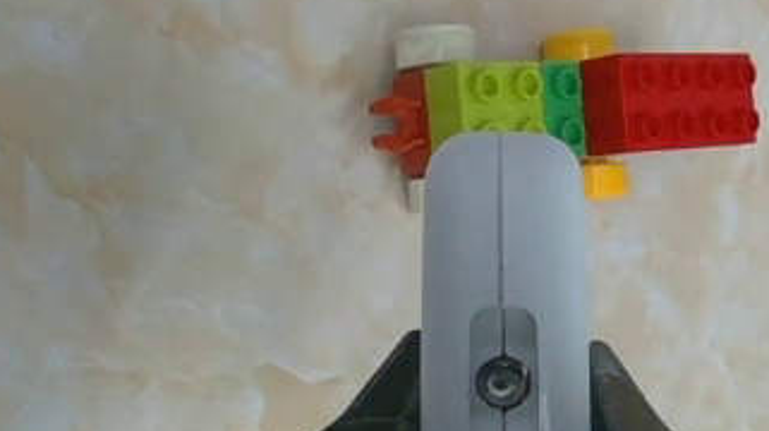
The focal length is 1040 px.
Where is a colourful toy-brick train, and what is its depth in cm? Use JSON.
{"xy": [626, 101], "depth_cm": 32.7}
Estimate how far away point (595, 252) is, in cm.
40.6
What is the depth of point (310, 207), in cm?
33.3
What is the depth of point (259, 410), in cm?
32.1
